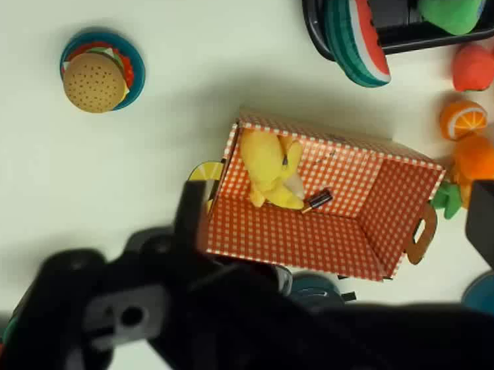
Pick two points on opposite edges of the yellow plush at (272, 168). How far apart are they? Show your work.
True size: about 6.3 cm
Endpoints: (246, 169), (296, 168)
Size in the image = sqrt((296 - 246)^2 + (169 - 168)^2) = 50 px
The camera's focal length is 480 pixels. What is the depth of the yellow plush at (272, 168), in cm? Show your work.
Depth = focal length * true size / size in the image = 480 * 6.3 / 50 = 60.5 cm
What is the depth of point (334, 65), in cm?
60.8
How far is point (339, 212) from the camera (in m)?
0.707
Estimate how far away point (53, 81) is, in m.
0.584
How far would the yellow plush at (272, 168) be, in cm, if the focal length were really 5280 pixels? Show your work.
Depth = focal length * true size / size in the image = 5280 * 6.3 / 50 = 665.3 cm
